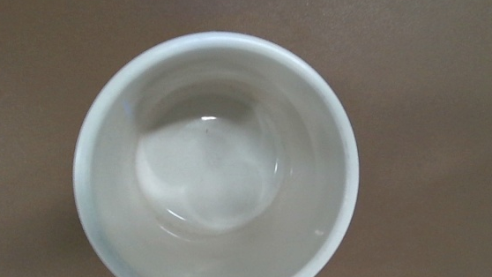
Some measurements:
| the white mug aperture needed | 99 mm |
